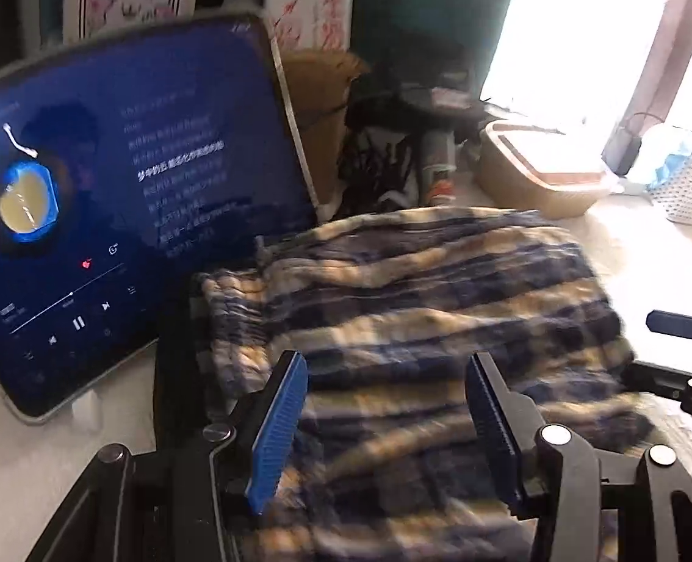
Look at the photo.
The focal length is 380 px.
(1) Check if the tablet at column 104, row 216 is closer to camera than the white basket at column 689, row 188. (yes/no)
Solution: yes
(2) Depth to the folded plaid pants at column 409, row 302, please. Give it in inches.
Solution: 6.5 inches
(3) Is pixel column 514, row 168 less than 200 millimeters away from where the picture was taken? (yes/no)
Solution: no
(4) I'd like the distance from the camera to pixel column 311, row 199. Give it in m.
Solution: 0.252 meters
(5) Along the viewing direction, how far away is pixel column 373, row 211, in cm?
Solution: 29.0 centimeters
